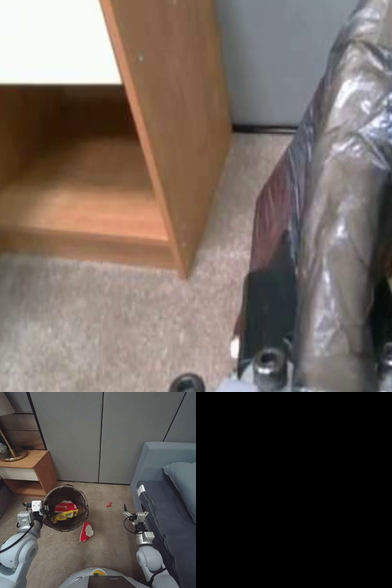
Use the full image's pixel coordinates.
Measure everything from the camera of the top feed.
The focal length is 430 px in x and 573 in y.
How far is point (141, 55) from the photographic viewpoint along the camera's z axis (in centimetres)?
58.2

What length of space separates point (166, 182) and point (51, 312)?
294 mm

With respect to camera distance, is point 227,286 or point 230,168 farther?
point 230,168

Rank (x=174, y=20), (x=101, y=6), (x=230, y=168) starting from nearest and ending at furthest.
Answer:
(x=101, y=6) < (x=174, y=20) < (x=230, y=168)

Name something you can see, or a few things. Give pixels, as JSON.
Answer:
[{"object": "trash bin", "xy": [354, 213]}]

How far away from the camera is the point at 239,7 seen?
0.802 m

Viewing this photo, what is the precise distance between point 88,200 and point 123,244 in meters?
0.105

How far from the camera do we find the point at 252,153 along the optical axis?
913 millimetres

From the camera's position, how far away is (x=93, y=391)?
2.215 feet

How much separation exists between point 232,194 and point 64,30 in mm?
413

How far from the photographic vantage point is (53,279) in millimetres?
837

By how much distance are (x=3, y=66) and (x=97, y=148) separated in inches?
13.11

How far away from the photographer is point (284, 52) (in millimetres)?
814

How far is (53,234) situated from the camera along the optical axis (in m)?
0.823

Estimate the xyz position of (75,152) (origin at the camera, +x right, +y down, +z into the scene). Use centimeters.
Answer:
(-23.8, -6.4, 93.4)

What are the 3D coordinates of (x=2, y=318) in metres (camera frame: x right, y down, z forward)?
(-0.335, 0.164, 0.807)

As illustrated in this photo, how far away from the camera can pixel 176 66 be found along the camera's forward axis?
2.215ft

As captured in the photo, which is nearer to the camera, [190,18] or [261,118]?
[190,18]
